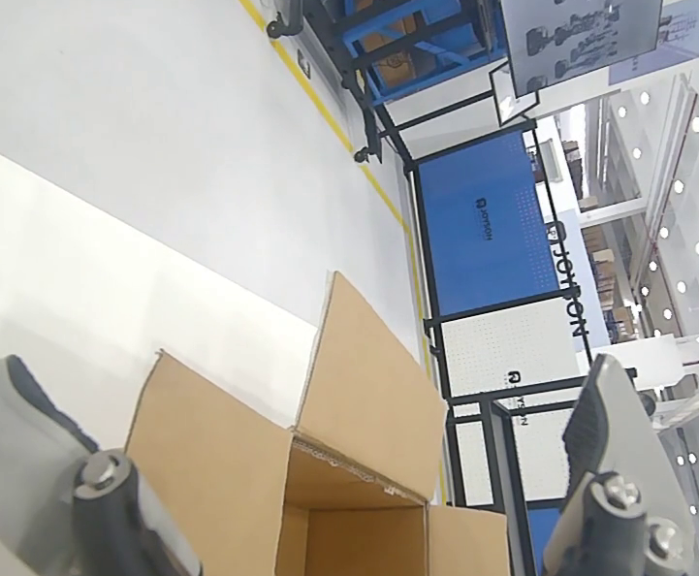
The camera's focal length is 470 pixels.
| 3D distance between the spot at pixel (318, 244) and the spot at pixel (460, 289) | 159 centimetres |
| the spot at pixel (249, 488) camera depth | 22 centimetres |
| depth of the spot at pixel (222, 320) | 50 centimetres |
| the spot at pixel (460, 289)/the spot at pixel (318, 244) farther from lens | the spot at pixel (460, 289) |
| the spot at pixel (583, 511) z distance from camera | 7 centimetres |
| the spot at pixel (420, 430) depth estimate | 45 centimetres |
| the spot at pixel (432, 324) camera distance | 343 centimetres |
